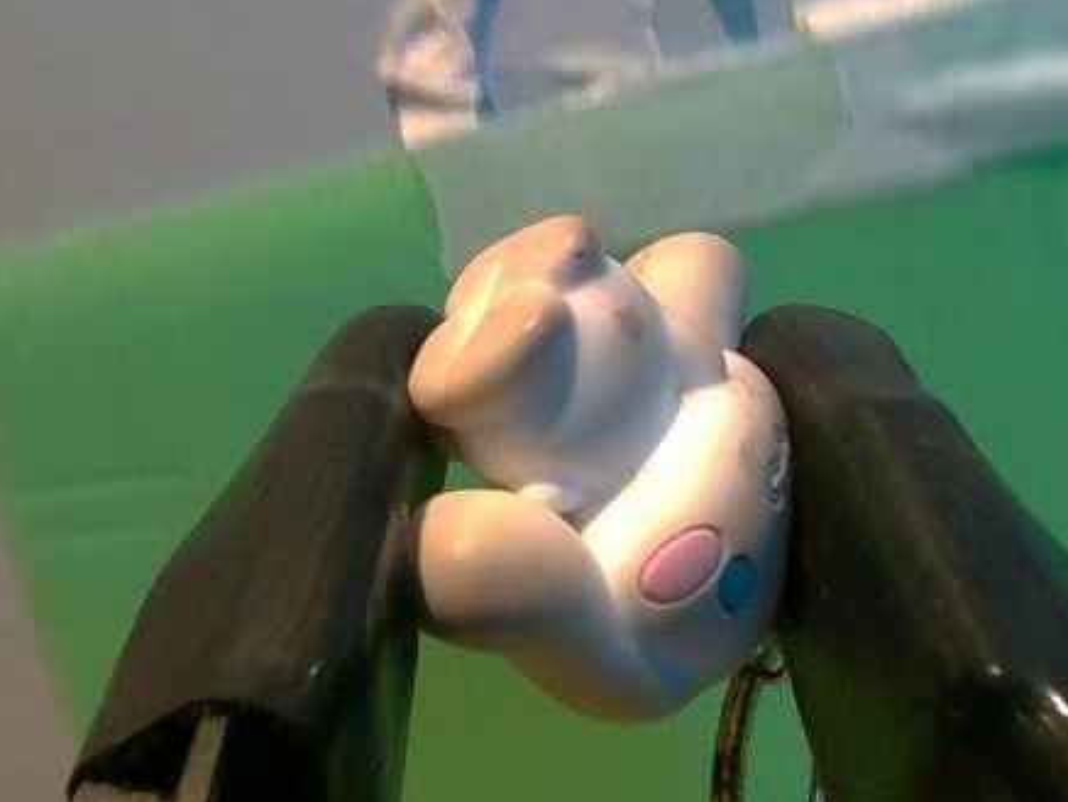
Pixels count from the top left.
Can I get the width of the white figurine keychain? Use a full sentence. The real width of the white figurine keychain is roughly 2.4 centimeters.
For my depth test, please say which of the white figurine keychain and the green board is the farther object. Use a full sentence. Of the white figurine keychain and the green board, the camera is farther from the green board.
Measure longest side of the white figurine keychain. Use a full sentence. The estimated length of the white figurine keychain is 3.8 centimeters.
